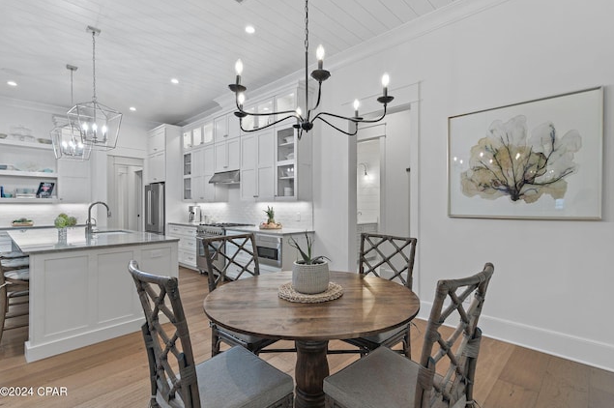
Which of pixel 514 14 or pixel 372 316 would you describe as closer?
pixel 372 316

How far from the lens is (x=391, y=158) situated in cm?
462

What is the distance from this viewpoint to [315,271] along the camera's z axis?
1.54 meters

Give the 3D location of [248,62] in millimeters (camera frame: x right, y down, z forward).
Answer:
(-769, -1871, 3946)

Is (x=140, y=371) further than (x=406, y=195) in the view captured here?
No

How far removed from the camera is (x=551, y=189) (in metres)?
2.41

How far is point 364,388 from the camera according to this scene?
1.23 meters

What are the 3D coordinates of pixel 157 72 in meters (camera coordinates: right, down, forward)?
(-2.12, -1.85, 4.22)

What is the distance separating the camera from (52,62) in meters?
3.92

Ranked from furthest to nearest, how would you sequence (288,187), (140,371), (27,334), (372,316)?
1. (288,187)
2. (27,334)
3. (140,371)
4. (372,316)

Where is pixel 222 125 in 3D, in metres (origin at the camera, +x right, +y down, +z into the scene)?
(-1.51, -1.41, 5.36)

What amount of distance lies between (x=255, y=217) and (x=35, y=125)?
450cm

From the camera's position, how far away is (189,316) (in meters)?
3.30

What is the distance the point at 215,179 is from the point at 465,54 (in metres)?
4.29

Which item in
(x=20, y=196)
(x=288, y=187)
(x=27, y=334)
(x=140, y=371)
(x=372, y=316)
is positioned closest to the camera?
(x=372, y=316)

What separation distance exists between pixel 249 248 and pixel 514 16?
3.97 metres

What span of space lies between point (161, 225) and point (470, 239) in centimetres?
577

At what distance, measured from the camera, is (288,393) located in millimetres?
1307

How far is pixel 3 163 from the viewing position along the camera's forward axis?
5276 millimetres

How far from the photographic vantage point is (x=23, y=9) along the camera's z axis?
2.83m

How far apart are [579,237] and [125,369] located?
11.9 feet

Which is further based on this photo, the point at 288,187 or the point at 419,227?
the point at 288,187

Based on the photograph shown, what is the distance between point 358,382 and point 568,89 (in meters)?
2.70
